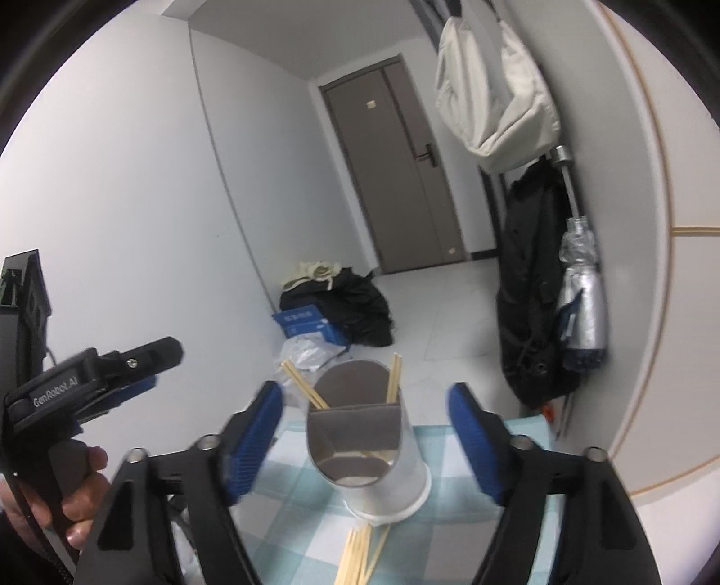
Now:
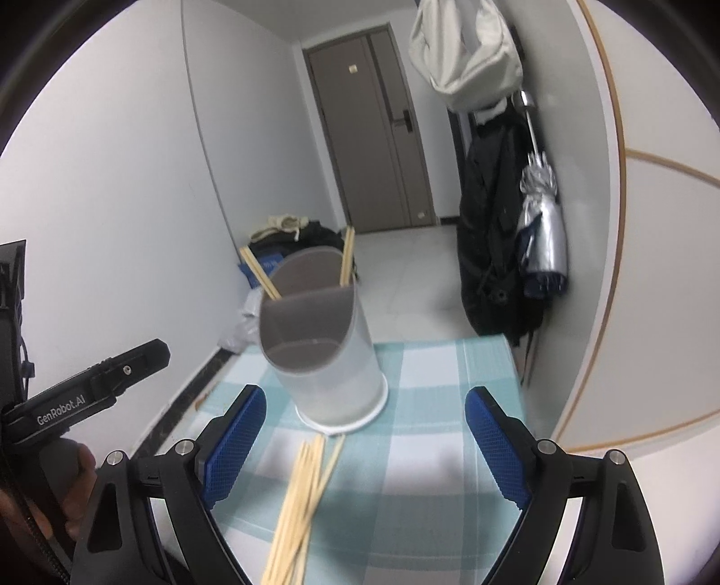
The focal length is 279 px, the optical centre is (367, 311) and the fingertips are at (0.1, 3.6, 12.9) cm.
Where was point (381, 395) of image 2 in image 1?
[425, 487]
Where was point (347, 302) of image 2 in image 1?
[394, 418]
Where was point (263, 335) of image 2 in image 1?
[310, 437]
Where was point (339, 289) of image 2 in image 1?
[385, 406]
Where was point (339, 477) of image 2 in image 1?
[385, 564]
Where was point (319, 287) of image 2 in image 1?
[365, 403]
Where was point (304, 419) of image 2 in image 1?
[351, 508]
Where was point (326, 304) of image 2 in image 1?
[375, 417]
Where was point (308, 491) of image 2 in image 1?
[356, 575]
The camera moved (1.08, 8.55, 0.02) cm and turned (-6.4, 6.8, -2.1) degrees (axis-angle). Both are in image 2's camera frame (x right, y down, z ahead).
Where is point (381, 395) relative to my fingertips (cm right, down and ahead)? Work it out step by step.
In image 1: (425, 487)
Lens distortion: too large to triangulate
Depth ≈ 31.1 cm
Right of the camera ≈ 1.7 cm
Down from the camera ≈ 9.7 cm
Offset = (right, down, depth) − fingertips = (1.7, 9.7, 31.1) − (0.1, 3.6, 12.9) = (1.6, 6.1, 18.2) cm
Would closing now pinch that exact spot? no
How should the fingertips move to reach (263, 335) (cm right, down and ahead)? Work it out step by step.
In image 1: (310, 437)
Lens distortion: too large to triangulate
Depth ≈ 27.5 cm
Right of the camera ≈ -10.8 cm
Down from the camera ≈ 2.4 cm
Offset = (right, down, depth) − fingertips = (-10.8, 2.4, 27.5) − (0.1, 3.6, 12.9) = (-10.9, -1.2, 14.6) cm
Would closing now pinch that exact spot? no
